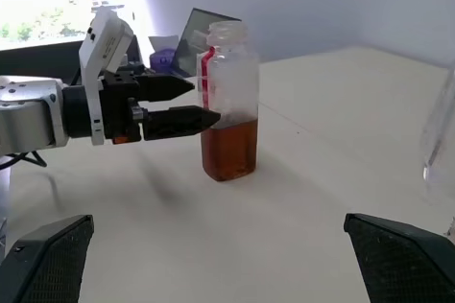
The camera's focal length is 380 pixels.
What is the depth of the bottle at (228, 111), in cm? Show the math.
Real size ~ 15.9 cm
Edges: (228, 21), (228, 179)
Size in the image = 179 - 21 = 158 px
Distance from the camera = focal length * real size / size in the image = 380 * 15.9 / 158 = 38.2 cm
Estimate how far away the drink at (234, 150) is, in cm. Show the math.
Real size ~ 6.0 cm
Edges: (203, 157), (257, 146)
Size in the image = sqrt((257 - 203)**2 + (157 - 146)**2) = 55 px
Distance from the camera = focal length * real size / size in the image = 380 * 6.0 / 55 = 41.5 cm
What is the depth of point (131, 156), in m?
0.473
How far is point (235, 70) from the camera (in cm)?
35.5
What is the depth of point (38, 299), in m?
0.067
